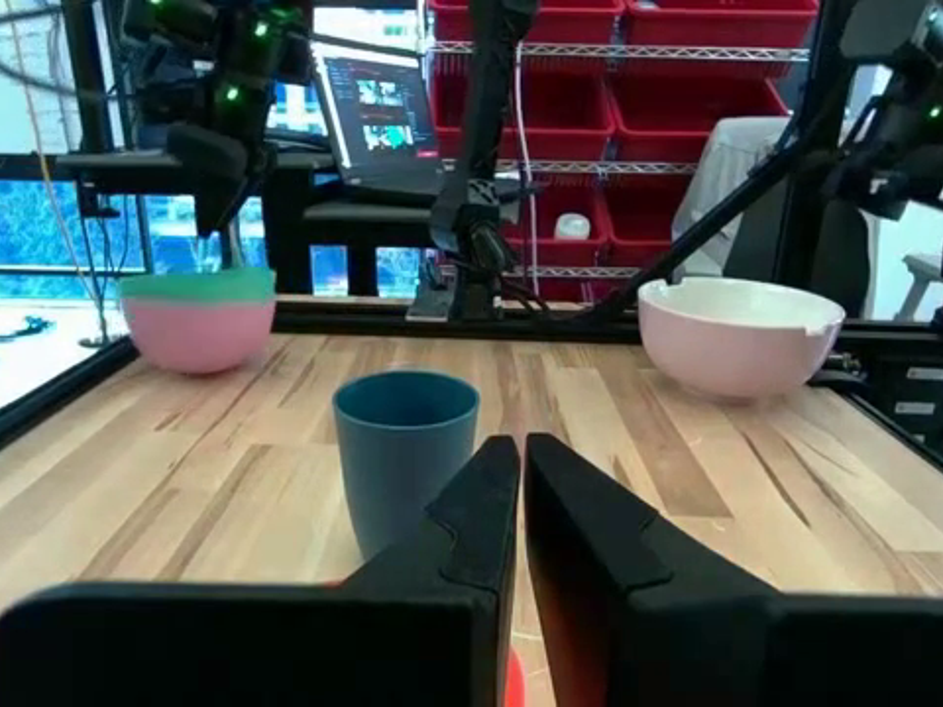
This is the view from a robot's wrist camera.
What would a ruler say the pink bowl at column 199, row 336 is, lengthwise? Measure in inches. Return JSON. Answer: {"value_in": 4.8}
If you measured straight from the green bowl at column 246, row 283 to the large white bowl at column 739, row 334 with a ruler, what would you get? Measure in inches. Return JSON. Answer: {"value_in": 18.3}
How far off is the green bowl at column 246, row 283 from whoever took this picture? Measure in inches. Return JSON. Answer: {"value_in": 25.2}
